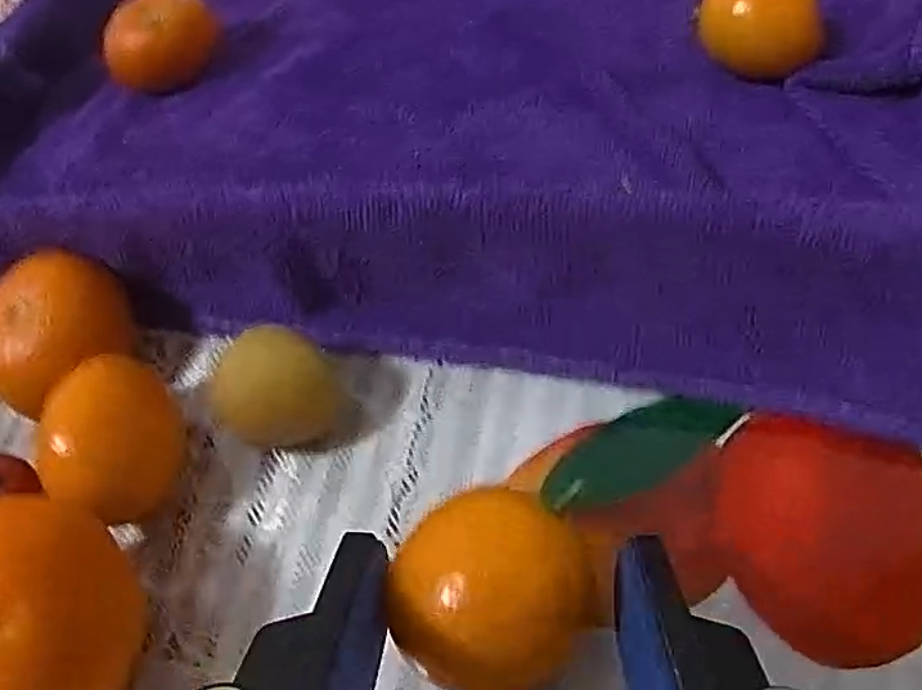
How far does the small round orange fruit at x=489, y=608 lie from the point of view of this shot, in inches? 3.9 in.
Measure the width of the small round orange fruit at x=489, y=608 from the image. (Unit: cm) 2.8 cm.
